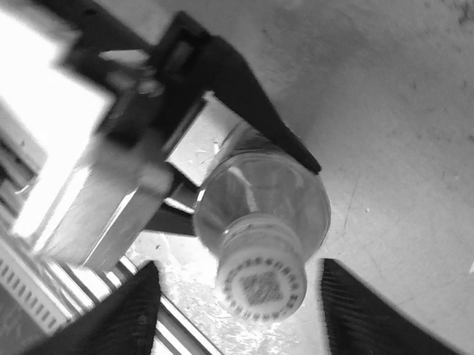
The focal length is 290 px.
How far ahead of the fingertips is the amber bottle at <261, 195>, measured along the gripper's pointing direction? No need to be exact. 33mm
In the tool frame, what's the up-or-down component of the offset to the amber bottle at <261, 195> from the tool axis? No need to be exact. 10mm up
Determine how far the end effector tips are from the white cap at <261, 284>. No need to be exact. 8mm
